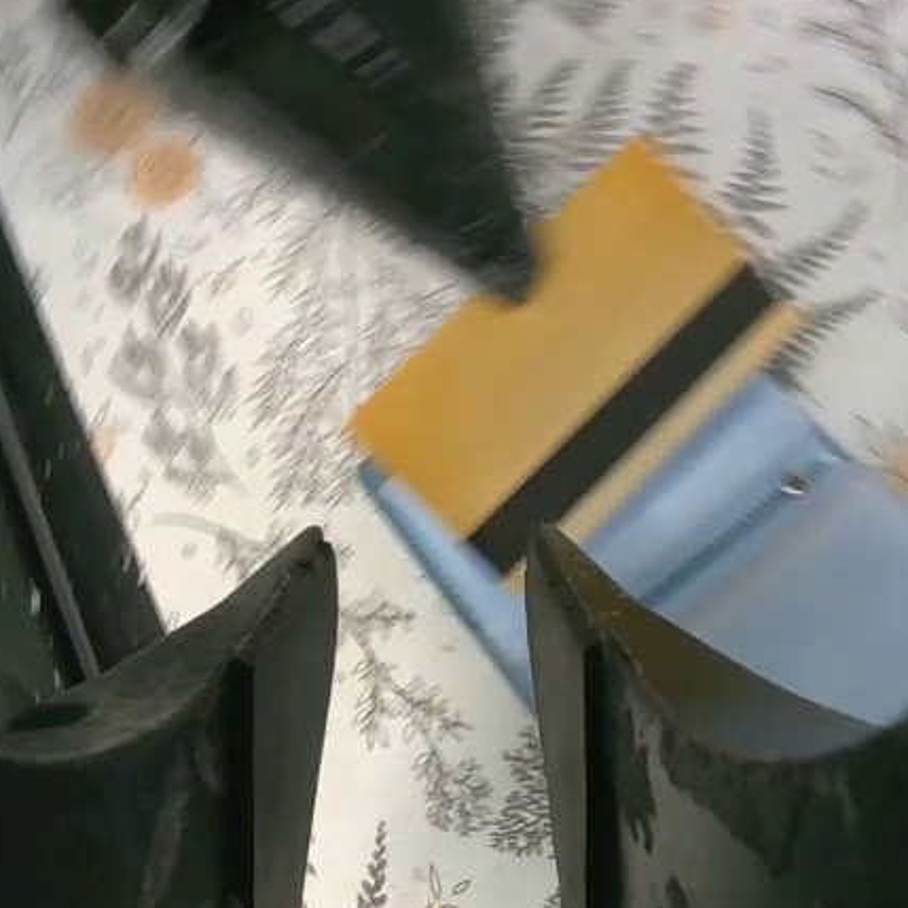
Along the approach axis only, how far from the fingertips to the card holder at [765, 542]?
0.042 meters

How far to the side of the end effector does the card holder at [765, 542] lie?
0.082 meters to the right

